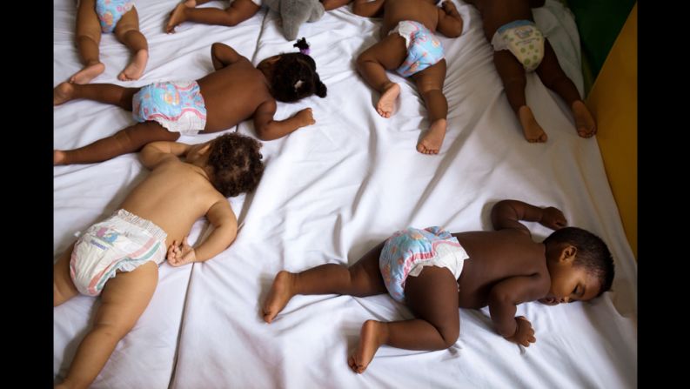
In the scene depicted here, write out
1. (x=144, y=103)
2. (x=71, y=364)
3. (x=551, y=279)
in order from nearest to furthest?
(x=71, y=364), (x=551, y=279), (x=144, y=103)

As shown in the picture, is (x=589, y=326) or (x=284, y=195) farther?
(x=284, y=195)

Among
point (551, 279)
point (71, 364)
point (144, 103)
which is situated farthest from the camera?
point (144, 103)

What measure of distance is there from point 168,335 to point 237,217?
1.20ft

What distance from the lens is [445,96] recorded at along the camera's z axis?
5.59 ft

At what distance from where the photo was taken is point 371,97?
1.68m

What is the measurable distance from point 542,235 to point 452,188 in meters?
0.28

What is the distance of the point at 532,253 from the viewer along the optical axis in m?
1.23

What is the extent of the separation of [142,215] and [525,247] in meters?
0.97

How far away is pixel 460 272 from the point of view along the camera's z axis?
3.87 feet

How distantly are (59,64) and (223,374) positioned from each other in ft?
4.15

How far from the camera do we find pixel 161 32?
186 centimetres

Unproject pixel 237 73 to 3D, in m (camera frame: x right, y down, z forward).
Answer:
(-0.35, -0.40, 1.60)

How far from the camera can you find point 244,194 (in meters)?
1.40

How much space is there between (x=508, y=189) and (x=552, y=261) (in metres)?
0.27

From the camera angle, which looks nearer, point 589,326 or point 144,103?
point 589,326

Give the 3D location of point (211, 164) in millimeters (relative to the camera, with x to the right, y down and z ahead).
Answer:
(-378, -86, 1368)

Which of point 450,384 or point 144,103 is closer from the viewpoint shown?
point 450,384

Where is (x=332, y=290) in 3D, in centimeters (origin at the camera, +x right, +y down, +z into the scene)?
(-3, 24, 119)

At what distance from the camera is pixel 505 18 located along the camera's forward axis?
1843mm

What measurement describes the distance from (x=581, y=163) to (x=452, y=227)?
49 cm

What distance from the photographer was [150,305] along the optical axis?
3.78 feet

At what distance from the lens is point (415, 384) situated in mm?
1060
